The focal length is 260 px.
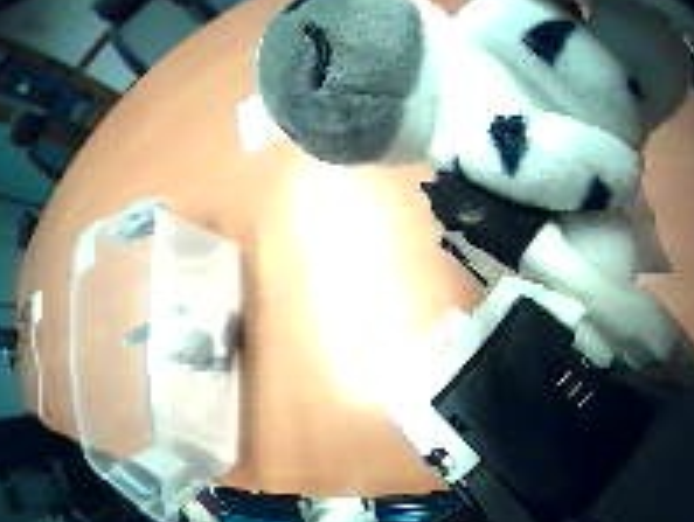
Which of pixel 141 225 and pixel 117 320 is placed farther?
pixel 117 320

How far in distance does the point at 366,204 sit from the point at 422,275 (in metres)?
0.13

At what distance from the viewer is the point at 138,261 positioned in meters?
0.46

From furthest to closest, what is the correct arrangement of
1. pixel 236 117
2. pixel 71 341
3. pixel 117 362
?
pixel 236 117 → pixel 117 362 → pixel 71 341

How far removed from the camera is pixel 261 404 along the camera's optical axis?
0.38 m

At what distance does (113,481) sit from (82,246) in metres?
0.43

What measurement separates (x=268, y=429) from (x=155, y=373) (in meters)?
0.22

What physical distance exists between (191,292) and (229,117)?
0.43m

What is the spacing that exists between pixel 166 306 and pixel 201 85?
0.66 meters

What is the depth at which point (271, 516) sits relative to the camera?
13.93 inches

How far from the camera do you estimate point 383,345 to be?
0.35 m

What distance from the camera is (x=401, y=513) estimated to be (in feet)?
1.00

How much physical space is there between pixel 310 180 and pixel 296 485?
0.51m

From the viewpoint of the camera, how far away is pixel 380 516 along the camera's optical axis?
30.8 centimetres

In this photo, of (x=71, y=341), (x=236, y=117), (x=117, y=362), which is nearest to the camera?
(x=71, y=341)

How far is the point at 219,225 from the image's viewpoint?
471 mm

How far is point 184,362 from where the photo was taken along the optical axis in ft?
0.90

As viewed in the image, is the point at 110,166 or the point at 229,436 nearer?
the point at 229,436

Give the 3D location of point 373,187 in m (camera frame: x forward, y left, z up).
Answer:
(0.399, -0.040, 0.110)

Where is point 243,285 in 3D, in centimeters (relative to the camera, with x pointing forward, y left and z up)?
(42.7, 17.4, -3.8)

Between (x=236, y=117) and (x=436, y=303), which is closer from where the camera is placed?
(x=436, y=303)

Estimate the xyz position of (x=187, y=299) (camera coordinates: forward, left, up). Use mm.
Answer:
(298, 202, -43)

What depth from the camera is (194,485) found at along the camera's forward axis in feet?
0.81
